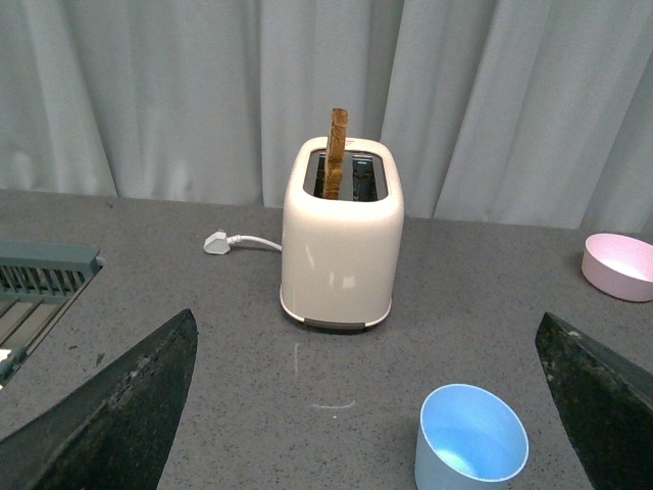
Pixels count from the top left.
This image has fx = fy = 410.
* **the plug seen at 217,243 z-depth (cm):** 60
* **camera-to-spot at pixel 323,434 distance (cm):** 37
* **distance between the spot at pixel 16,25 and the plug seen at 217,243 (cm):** 43
